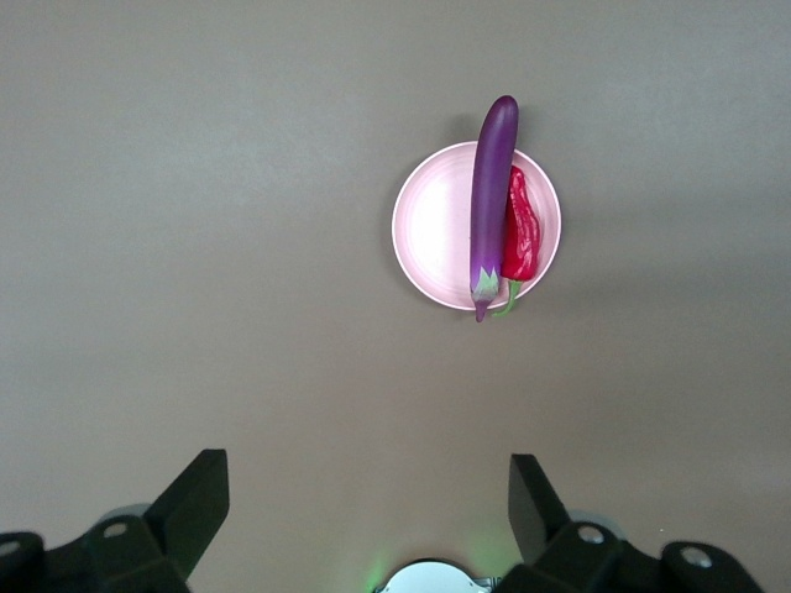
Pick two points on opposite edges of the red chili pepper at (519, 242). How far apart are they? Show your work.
Actual size ≈ 3.8 cm
Opposite edges: (506, 241), (539, 245)
Size in pixels = √((539 - 506)² + (245 - 241)²) = 33 px
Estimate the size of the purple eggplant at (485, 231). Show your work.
Actual size ≈ 25.1 cm
Opposite edges: (475, 318), (501, 96)
Size in pixels = √((501 - 475)² + (318 - 96)²) = 224 px
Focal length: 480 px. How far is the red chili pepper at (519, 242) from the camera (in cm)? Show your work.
Depth = focal length × actual size / size in pixels = 480 × 3.8 / 33 = 55.3 cm
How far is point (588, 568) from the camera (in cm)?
9.4
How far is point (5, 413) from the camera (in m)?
0.671
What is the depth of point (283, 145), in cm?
57.3
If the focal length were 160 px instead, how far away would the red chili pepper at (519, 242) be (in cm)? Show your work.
Depth = focal length × actual size / size in pixels = 160 × 3.8 / 33 = 18.4 cm
